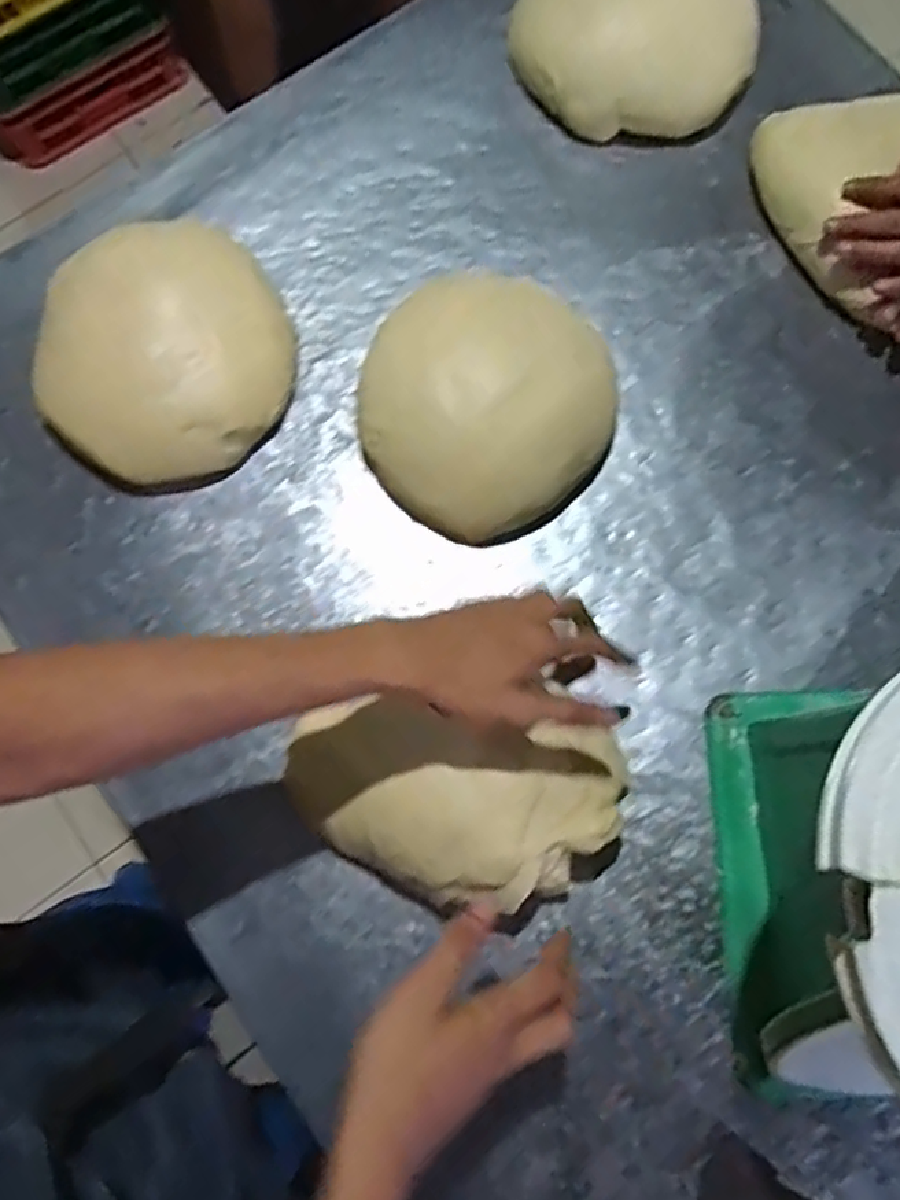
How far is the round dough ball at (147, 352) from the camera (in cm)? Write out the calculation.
Edge pixels: (159, 221), (159, 487)
Actual span ≈ 21.3 cm
Span in pixels = 487 − 221 = 266 px
Focal length ≈ 800 px
Depth = focal length × actual span / span in pixels = 800 × 21.3 / 266 = 64.1 cm
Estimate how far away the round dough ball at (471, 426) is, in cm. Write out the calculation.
Edge pixels: (483, 271), (483, 547)
Actual span ≈ 21.2 cm
Span in pixels = 547 − 271 = 276 px
Depth = focal length × actual span / span in pixels = 800 × 21.2 / 276 = 61.4 cm
